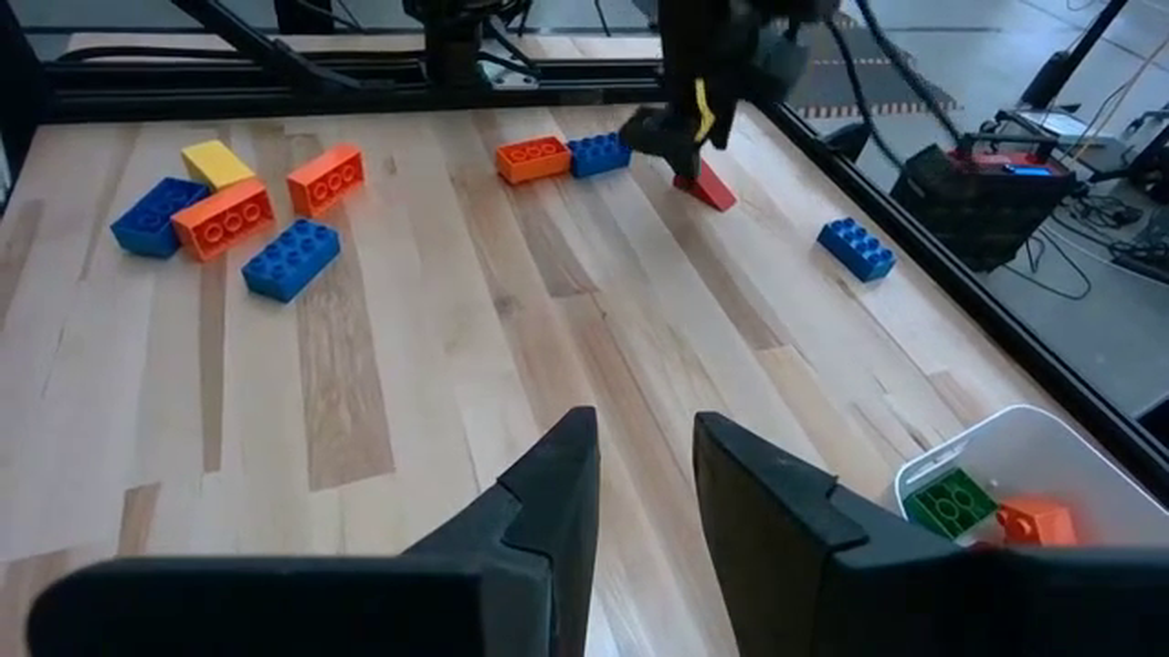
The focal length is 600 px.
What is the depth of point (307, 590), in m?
0.035
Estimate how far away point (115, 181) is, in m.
0.470
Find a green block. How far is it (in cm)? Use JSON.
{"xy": [947, 508], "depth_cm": 35.4}
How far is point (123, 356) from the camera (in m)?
0.363
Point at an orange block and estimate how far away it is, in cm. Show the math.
Position in the image: (229, 216)
Endpoints: (181, 242), (267, 199)
Size in the image = √((267 - 181)² + (242 - 199)²) = 96 px
Actual size ≈ 6.7 cm
Depth = focal length × actual size / size in the image = 600 × 6.7 / 96 = 41.9 cm
